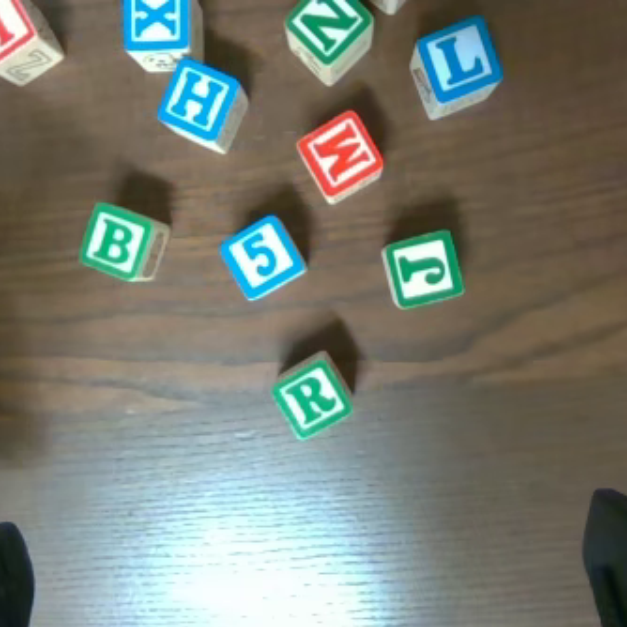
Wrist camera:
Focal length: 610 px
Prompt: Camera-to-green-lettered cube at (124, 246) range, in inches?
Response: That's 11.3 inches.

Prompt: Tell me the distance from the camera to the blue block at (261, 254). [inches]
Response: That's 11.1 inches.

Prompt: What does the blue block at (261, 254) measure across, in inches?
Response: About 1.2 inches across.

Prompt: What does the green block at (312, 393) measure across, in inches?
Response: Something like 1.3 inches.

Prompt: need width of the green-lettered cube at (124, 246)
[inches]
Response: About 1.4 inches, judging by the image.

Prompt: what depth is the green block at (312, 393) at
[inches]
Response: I'd estimate 11.3 inches.

